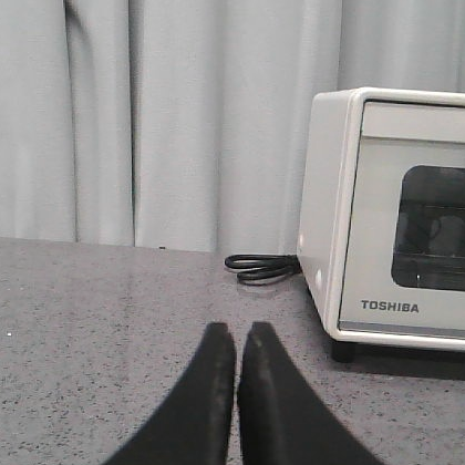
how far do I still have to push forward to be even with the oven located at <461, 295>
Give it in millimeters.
243 millimeters
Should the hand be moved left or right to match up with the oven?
right
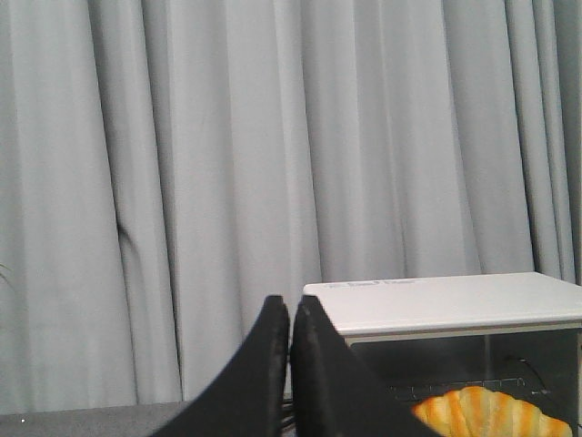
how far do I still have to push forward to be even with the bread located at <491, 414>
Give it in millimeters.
248 millimeters
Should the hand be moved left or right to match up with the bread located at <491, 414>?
right
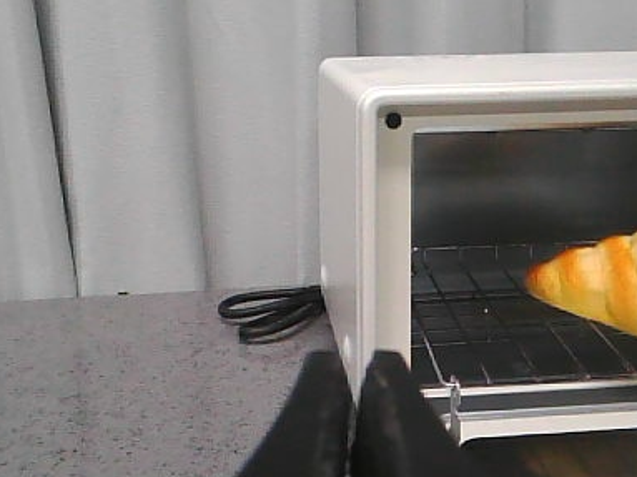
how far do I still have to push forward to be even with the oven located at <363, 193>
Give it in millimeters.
272 millimeters
